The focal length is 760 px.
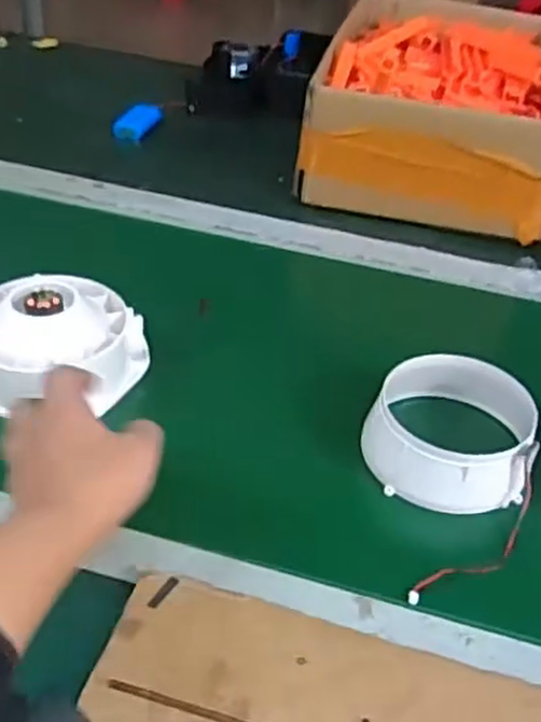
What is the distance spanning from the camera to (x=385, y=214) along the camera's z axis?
2.752 ft

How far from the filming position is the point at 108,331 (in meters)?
0.61

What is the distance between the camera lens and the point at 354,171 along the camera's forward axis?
82.4 centimetres

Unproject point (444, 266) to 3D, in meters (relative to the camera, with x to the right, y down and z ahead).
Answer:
(0.179, -0.095, 0.801)

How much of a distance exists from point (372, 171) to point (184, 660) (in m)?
0.56

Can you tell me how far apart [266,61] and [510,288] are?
0.54 meters

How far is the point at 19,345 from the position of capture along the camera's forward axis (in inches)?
23.09

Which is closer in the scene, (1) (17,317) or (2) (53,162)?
(1) (17,317)

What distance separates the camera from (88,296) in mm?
629

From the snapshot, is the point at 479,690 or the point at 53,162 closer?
the point at 479,690

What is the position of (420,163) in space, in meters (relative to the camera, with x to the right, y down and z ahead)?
(0.154, -0.200, 0.806)

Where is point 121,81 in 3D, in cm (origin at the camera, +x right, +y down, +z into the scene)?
(-20.4, -37.9, 108.1)

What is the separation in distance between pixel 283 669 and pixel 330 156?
0.56m

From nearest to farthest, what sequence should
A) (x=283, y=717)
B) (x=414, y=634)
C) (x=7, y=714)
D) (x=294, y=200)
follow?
(x=7, y=714) < (x=283, y=717) < (x=414, y=634) < (x=294, y=200)

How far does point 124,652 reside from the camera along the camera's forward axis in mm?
421

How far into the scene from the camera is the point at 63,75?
109.4 cm

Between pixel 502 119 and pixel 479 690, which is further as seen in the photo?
pixel 502 119

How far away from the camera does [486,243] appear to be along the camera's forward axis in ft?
2.76

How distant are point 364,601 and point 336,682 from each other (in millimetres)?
67

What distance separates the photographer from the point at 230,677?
41.6 cm

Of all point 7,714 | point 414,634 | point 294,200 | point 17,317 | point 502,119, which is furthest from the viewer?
point 294,200

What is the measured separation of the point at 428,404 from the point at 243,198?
1.232 feet

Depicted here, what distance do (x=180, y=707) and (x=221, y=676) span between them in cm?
2.9
